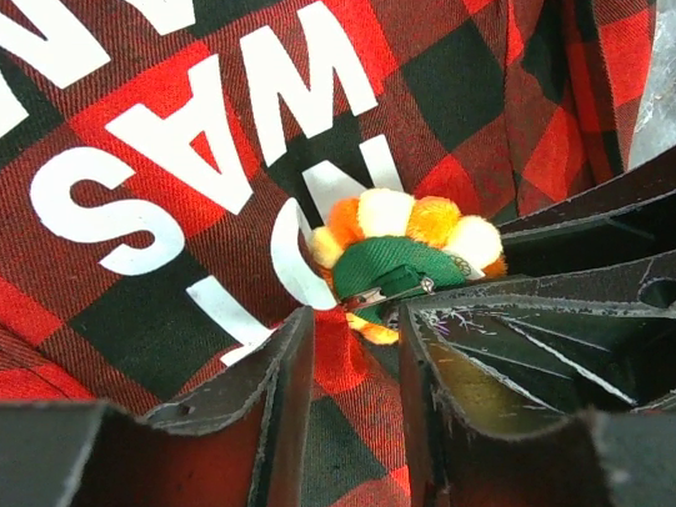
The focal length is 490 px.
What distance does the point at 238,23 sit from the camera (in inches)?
5.19

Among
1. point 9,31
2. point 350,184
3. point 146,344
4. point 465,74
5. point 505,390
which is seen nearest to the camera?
point 505,390

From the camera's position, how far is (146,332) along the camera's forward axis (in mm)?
140

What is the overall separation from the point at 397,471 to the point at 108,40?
0.164m

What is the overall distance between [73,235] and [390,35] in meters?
0.121

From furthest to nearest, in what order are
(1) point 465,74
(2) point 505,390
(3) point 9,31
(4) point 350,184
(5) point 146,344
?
(1) point 465,74 → (4) point 350,184 → (5) point 146,344 → (3) point 9,31 → (2) point 505,390

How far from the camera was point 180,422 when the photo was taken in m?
0.068

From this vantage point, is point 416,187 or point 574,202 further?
point 416,187

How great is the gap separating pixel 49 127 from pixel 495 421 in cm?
11.7

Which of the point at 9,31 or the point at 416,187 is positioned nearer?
the point at 9,31

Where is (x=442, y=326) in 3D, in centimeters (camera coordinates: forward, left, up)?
(15.5, -3.4, -2.3)

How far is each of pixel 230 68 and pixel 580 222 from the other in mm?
110

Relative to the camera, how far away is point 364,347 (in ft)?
0.571

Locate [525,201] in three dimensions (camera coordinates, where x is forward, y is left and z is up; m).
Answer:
(0.204, -0.080, 0.022)

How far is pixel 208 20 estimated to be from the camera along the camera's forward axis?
5.05 inches

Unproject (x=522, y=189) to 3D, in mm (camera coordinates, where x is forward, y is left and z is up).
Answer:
(204, -79, 27)

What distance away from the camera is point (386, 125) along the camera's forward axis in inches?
6.61

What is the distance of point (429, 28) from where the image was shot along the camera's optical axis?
178mm

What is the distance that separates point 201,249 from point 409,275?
6.0cm

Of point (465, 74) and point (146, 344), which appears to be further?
point (465, 74)

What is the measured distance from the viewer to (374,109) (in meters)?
0.163

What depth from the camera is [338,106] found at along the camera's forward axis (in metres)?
0.155

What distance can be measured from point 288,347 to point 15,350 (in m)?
0.072
